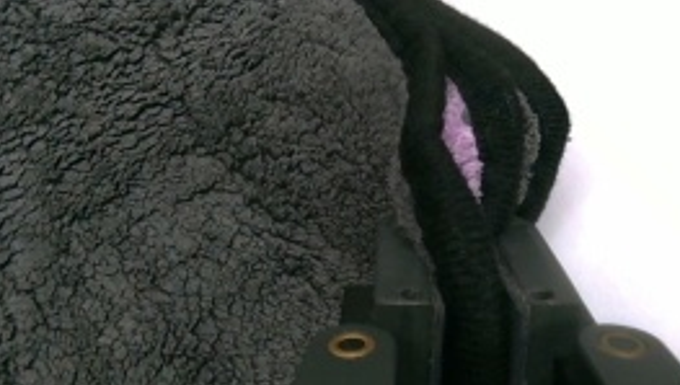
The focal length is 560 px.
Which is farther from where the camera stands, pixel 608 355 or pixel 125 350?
pixel 125 350

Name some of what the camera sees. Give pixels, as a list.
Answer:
- black edging (453,174)

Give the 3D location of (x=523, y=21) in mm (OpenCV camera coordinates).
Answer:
(49, -45, 148)

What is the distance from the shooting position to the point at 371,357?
6.7 centimetres

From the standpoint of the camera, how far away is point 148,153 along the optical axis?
0.461 feet

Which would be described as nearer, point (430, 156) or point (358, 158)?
point (430, 156)

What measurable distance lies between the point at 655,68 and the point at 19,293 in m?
0.156

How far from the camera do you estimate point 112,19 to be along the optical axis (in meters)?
0.165

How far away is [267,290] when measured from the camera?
0.115m

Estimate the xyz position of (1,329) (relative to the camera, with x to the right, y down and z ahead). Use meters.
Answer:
(-0.067, 0.027, 0.116)

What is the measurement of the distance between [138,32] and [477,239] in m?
0.120

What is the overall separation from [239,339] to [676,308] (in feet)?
0.299

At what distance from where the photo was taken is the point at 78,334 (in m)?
0.114

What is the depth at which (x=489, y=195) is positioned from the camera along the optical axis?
9.6 centimetres

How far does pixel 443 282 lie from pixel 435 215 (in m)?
0.011

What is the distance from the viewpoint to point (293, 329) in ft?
0.365

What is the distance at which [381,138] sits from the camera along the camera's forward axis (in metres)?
0.129

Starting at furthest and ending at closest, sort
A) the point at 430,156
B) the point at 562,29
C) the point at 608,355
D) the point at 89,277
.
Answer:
1. the point at 562,29
2. the point at 89,277
3. the point at 430,156
4. the point at 608,355
